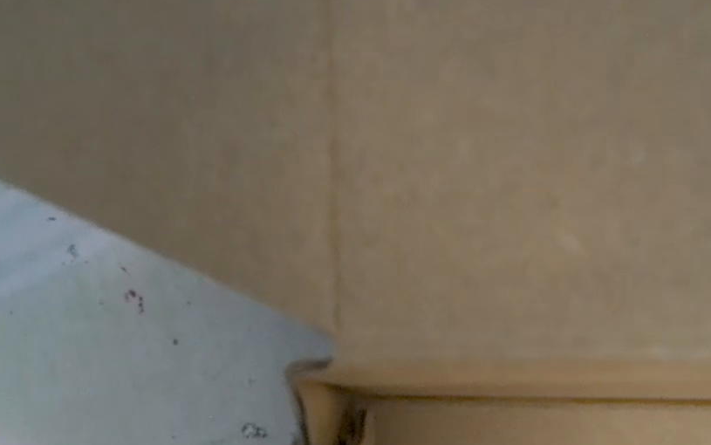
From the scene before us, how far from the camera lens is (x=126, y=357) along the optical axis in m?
0.116

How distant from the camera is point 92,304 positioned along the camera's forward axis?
0.119 meters

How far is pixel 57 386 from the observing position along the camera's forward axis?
118 mm

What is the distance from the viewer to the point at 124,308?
11.8cm

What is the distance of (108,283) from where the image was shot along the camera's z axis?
0.390ft

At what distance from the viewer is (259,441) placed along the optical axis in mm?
110
